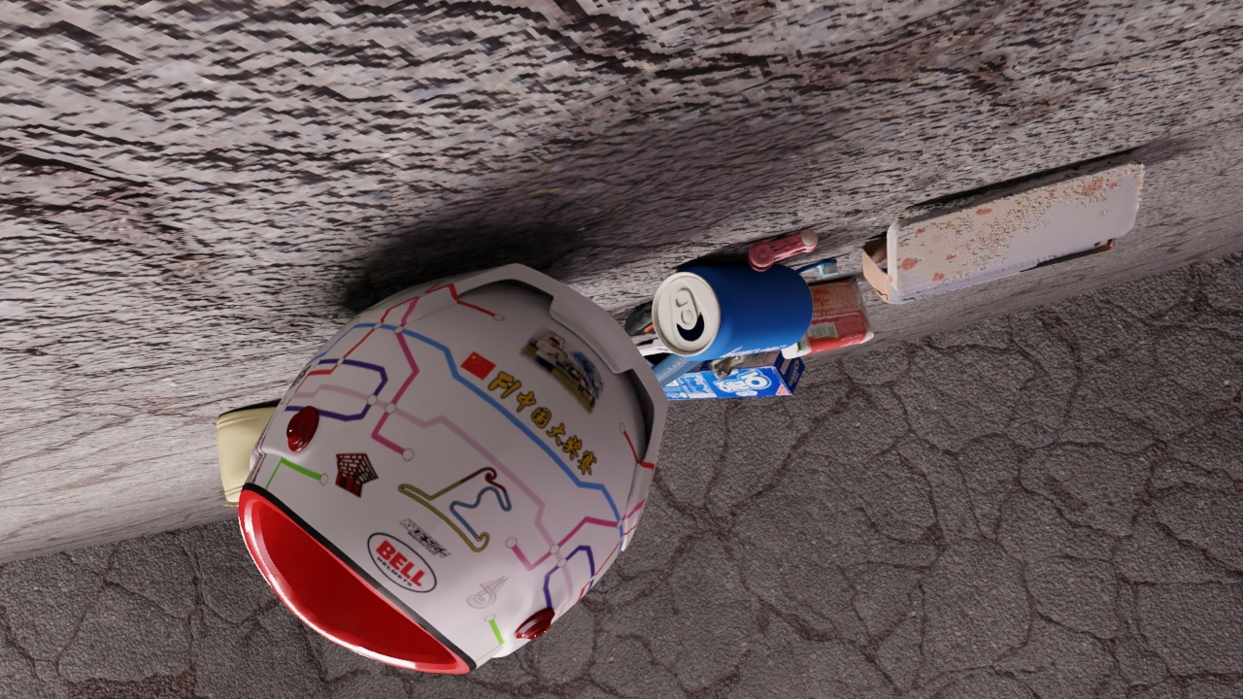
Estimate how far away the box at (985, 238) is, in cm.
78.3
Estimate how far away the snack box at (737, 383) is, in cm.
123.0
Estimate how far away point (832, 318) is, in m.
1.010
